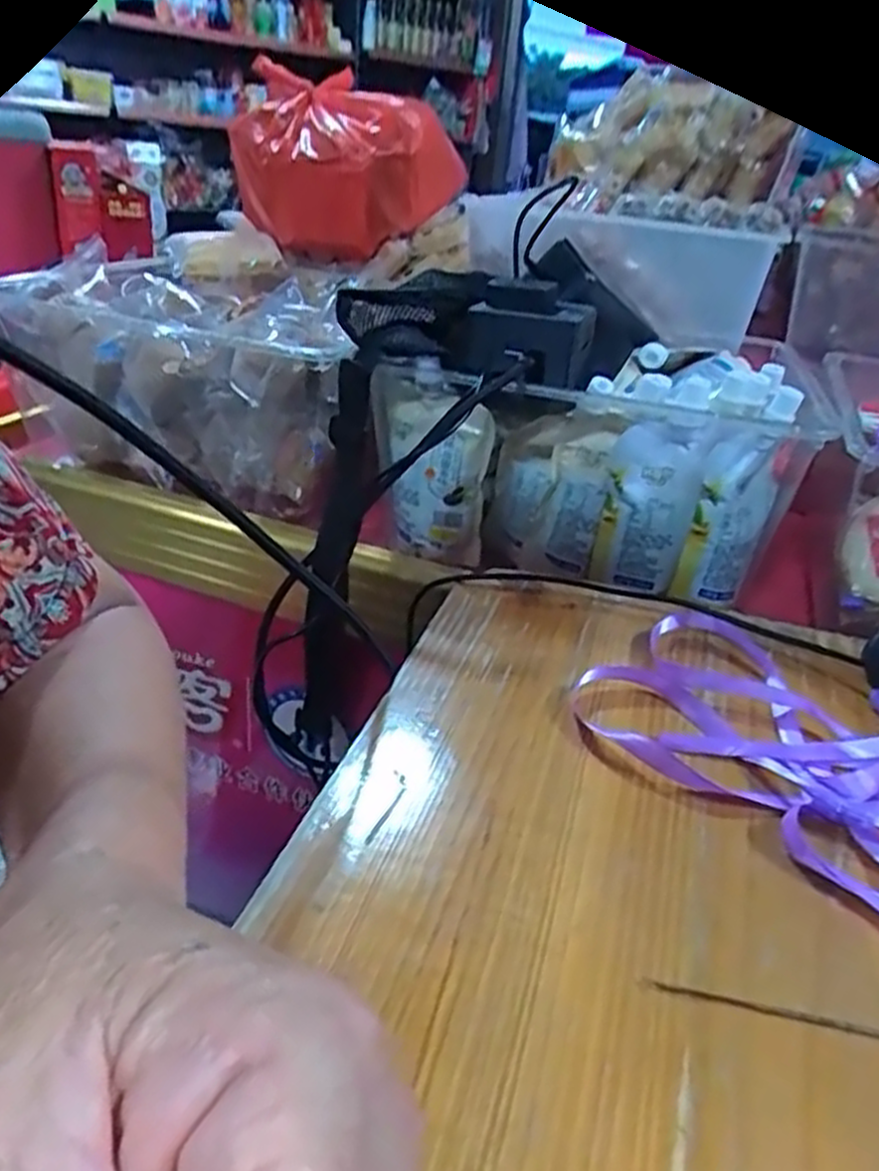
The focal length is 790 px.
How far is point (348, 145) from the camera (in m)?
0.72
